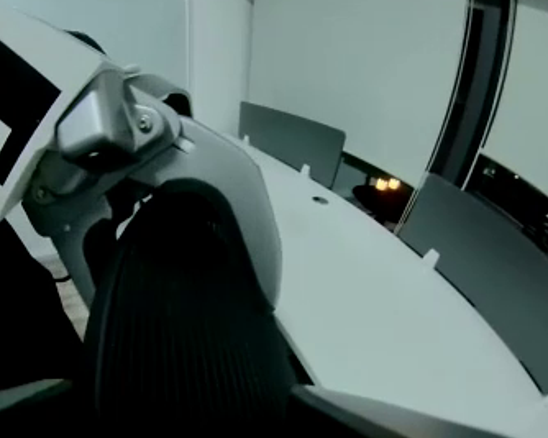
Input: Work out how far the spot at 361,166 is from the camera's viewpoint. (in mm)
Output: 1199 millimeters
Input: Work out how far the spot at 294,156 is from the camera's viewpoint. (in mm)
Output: 1273 millimeters
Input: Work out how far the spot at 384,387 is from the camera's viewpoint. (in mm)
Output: 435 millimeters
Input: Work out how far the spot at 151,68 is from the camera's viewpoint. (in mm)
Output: 1327 millimeters
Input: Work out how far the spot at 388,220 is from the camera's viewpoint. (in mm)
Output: 1129 millimeters
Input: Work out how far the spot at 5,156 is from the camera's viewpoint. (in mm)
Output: 68 millimeters
